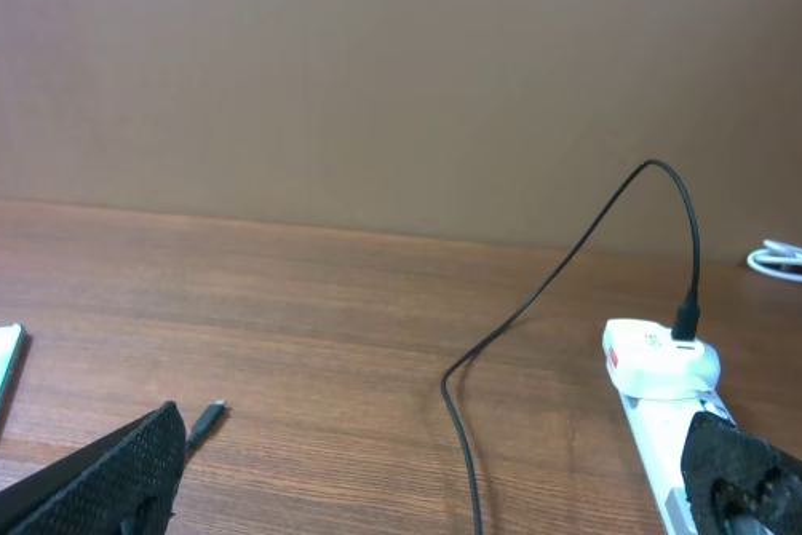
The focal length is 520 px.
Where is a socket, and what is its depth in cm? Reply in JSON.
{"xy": [662, 438], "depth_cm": 31.8}
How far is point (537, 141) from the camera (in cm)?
57.3
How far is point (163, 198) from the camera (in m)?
0.663
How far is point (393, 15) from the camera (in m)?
0.532
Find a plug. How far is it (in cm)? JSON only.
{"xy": [210, 420], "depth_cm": 34.0}
